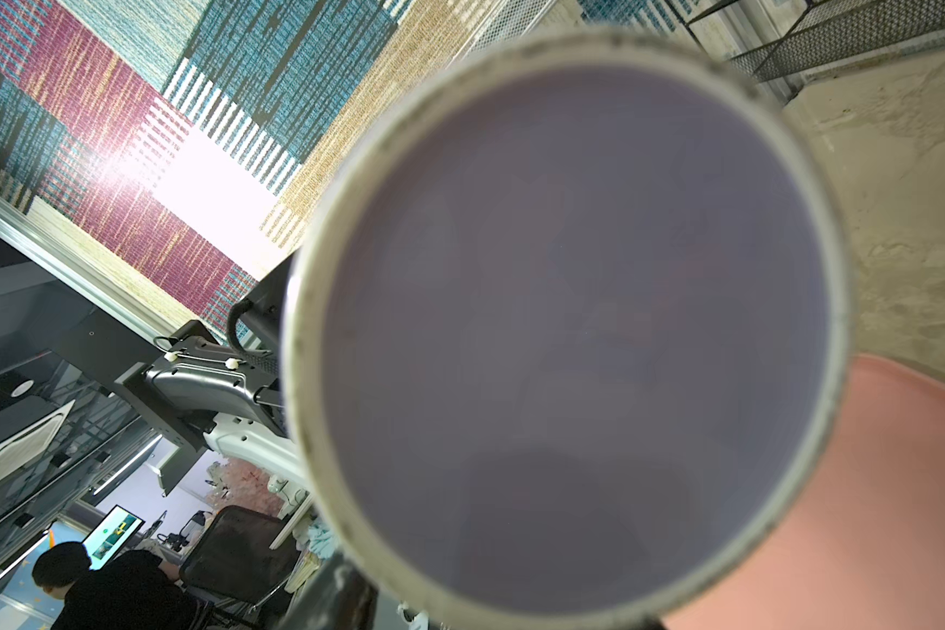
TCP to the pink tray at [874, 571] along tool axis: 5.3 cm
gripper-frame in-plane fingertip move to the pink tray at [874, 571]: 21.5 cm right, 11.1 cm down
